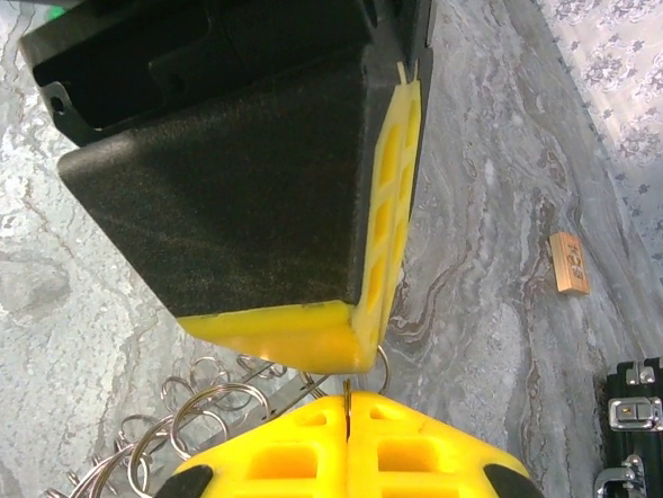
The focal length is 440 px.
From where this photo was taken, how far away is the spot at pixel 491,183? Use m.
~0.424 m

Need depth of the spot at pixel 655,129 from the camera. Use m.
~0.545 m

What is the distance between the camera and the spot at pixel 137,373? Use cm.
~22.0 cm

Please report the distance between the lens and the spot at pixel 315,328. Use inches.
~2.8 in

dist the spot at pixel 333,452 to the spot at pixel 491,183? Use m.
~0.400 m

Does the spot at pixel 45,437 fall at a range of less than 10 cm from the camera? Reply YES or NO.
NO

